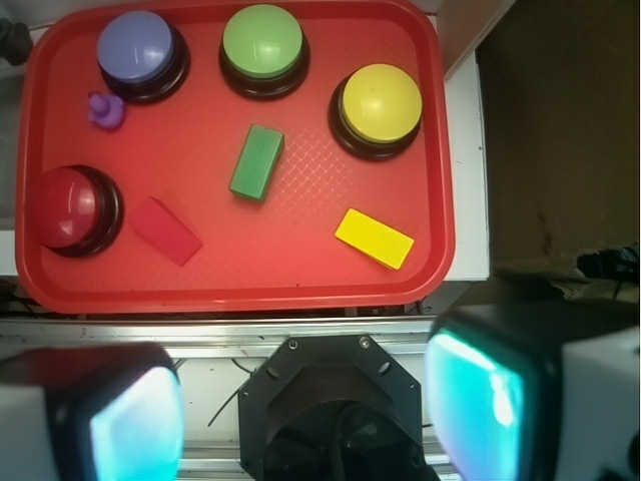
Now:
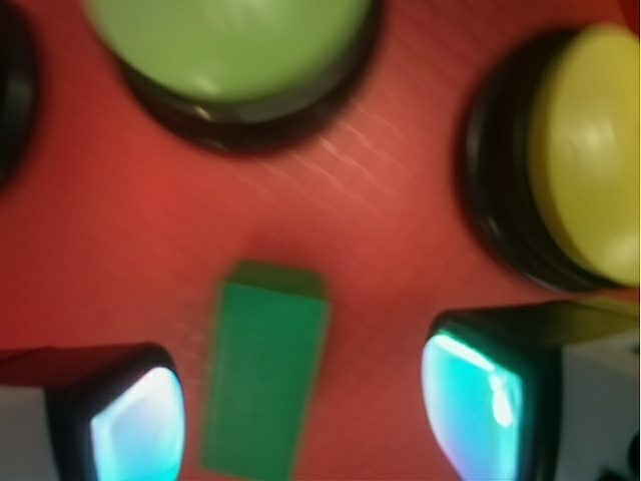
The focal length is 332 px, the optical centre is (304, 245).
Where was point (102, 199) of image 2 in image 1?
[196, 118]
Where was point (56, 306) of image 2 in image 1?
[168, 155]
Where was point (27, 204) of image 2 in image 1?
[166, 116]
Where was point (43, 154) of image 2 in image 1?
[177, 100]
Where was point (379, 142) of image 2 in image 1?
[295, 108]
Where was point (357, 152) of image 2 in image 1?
[287, 111]
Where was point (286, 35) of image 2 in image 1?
[265, 68]
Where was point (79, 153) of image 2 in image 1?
[191, 101]
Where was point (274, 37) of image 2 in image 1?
[262, 68]
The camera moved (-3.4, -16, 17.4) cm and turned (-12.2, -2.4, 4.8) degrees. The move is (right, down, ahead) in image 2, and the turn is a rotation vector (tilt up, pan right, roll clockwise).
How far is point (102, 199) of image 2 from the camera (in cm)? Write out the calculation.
In image 1: (196, 118)
Lens distortion: small
With the camera's turn undone = (196, 118) rotated by (12.2, 2.4, -4.8) degrees = (186, 41)
Shift in y = 41 - 199 = -158 px
Pixels from centre = 41 - 245 = -204 px
Depth = (focal length * move down - pixels from centre * move ahead) / shift = (332 * (-16) - (-204) * 17.4) / (-158) = (-5312 - (-3549.6)) / (-158) = -1762.4 / (-158) = 11.2 cm
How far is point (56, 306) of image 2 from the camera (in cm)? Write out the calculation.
In image 1: (168, 155)
Lens distortion: too large to triangulate
Depth by eye: about 11.5 cm
